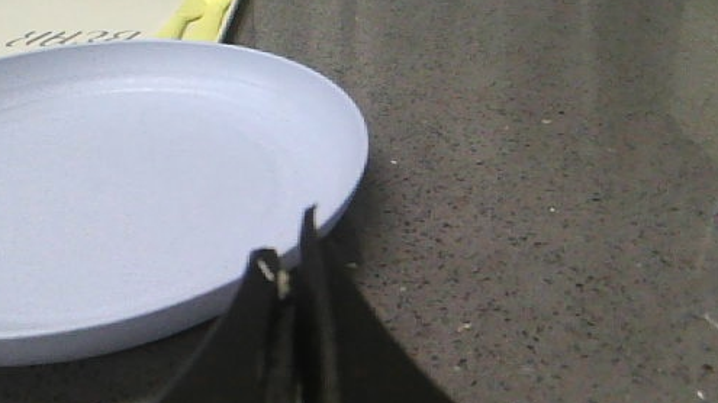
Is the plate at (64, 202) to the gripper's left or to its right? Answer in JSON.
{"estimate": "left"}
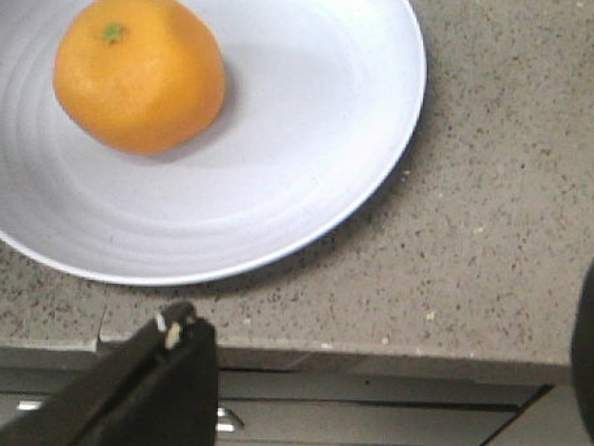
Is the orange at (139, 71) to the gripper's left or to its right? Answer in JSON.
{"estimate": "left"}
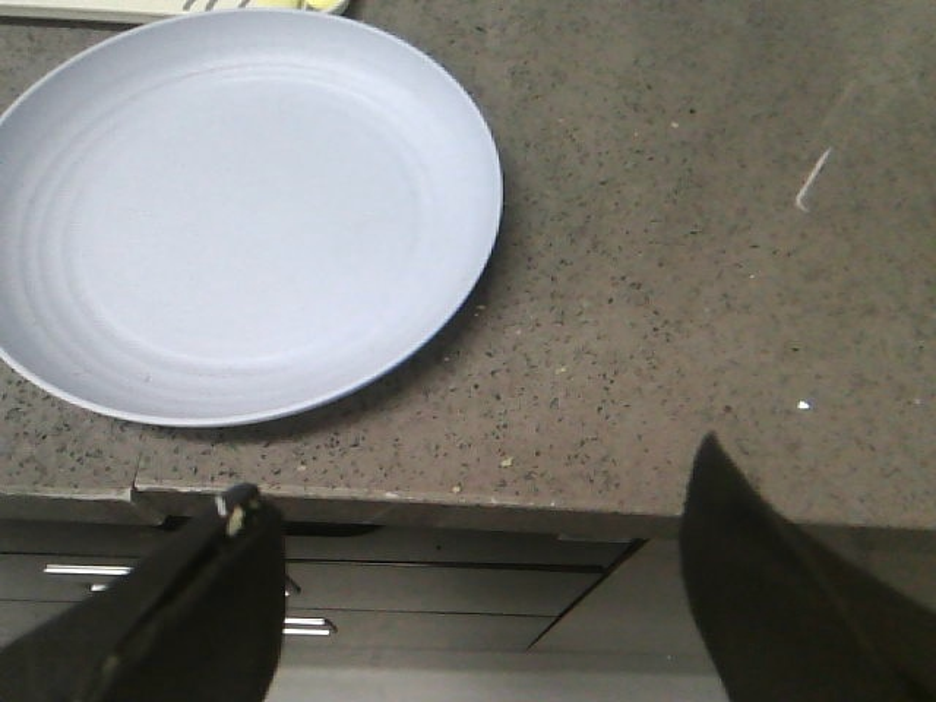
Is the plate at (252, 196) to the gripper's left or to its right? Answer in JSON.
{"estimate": "left"}
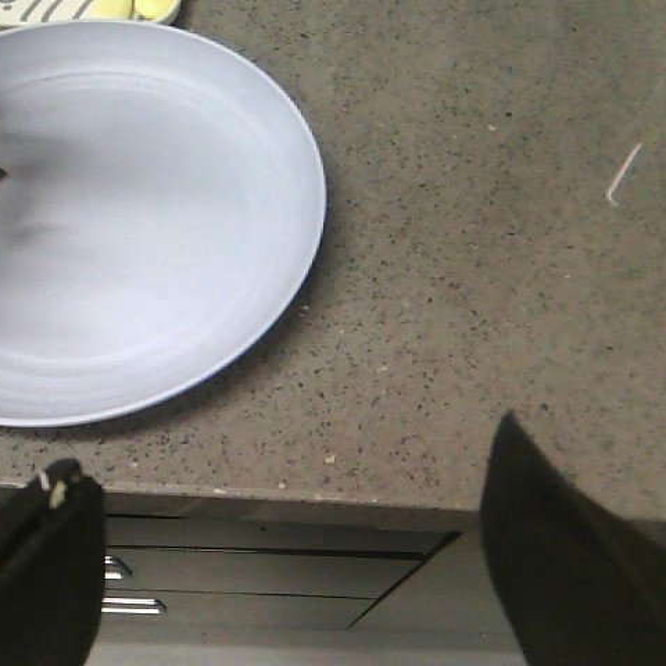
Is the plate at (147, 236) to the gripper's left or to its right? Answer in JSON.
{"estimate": "left"}
